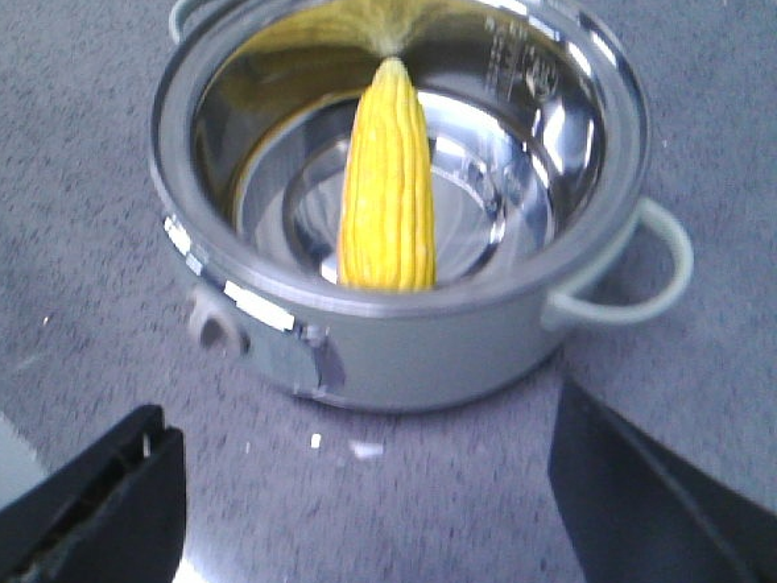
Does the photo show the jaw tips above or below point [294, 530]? above
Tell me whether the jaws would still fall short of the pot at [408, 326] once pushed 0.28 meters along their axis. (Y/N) N
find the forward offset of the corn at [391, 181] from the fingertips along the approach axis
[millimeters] 236 millimeters
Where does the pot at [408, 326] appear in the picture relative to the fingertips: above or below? above
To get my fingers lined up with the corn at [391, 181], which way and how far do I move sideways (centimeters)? 1.6 centimeters right
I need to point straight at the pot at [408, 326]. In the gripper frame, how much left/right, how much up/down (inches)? 0.8 inches right, 1.7 inches down
